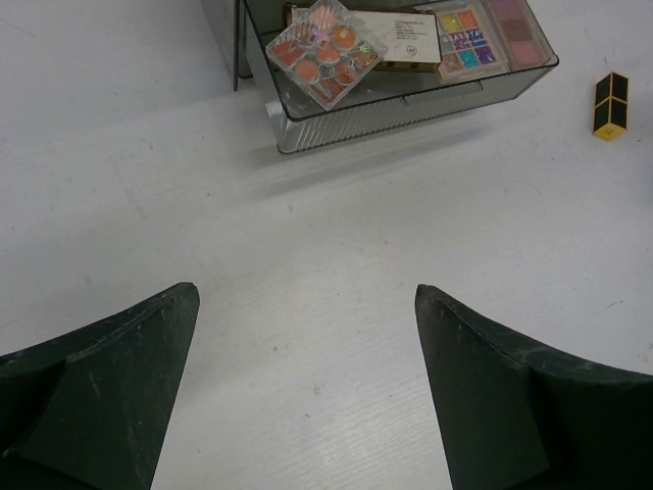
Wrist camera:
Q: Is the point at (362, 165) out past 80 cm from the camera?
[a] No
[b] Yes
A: a
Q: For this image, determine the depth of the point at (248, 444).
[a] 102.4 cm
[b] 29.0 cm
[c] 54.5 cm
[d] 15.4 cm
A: b
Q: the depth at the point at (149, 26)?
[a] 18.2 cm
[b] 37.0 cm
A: b
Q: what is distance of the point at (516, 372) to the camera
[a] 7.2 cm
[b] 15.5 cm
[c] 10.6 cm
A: a
